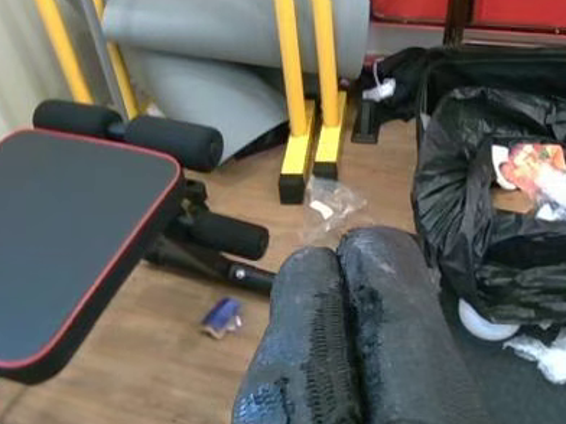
**Question:** Give the depth of the spot at pixel column 172, row 305 relative to the camera. In inches, please.
**Answer:** 43.2 inches

**Question:** Please give distance of the spot at pixel column 31, row 80 from the spot at pixel column 94, row 129. In inches, please.
**Answer:** 27.4 inches

**Question:** What is the distance between the camera and the spot at pixel column 501, row 274? In inches, please.
**Answer:** 36.4 inches

**Question:** I need to know: is the spot at pixel column 439, row 182 nearer the camera than the spot at pixel column 324, row 23 is? True or false?
**Answer:** true

